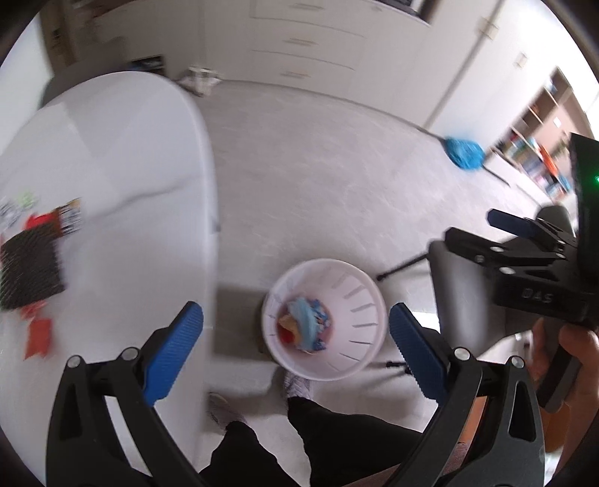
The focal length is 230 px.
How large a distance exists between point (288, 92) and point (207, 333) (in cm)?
191.0

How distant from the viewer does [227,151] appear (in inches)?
48.45

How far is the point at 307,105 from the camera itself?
1.52m

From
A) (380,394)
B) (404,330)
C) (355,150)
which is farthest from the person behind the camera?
(355,150)

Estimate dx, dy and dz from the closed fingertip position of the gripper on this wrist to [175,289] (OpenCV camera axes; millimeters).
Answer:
(-119, 8, 74)

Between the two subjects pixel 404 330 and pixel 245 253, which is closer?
pixel 404 330

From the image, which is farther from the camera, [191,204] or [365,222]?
[365,222]

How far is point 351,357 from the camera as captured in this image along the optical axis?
1.511 ft

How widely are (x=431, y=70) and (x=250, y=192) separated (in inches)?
64.76

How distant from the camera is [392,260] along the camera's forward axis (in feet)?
3.65

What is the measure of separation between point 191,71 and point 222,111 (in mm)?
591

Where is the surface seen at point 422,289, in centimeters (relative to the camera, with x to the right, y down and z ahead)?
(67.1, 22.5, 107.6)

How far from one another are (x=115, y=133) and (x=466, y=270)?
101.5 cm

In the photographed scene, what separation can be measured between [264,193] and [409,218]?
2.761ft

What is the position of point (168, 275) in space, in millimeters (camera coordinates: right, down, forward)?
(-129, 29, 208)

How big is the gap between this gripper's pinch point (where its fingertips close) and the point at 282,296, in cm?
41.9

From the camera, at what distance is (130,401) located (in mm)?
44

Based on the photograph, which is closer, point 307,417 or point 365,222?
point 307,417

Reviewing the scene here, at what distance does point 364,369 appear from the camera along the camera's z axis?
0.88 m

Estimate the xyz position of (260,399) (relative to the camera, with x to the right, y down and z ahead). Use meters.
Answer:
(-0.142, 0.610, 0.770)

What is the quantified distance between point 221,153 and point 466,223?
5.672 feet

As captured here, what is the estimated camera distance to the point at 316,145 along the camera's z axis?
1350mm

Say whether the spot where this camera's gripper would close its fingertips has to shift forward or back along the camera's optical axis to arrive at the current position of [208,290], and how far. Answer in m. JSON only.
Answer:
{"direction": "forward", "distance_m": 0.081}

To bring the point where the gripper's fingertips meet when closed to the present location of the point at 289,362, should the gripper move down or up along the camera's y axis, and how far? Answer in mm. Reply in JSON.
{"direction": "down", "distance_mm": 196}

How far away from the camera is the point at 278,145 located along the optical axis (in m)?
1.30

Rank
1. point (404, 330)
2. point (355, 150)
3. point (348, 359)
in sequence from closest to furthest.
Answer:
1. point (404, 330)
2. point (348, 359)
3. point (355, 150)

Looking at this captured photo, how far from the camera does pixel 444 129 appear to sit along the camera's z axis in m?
1.60
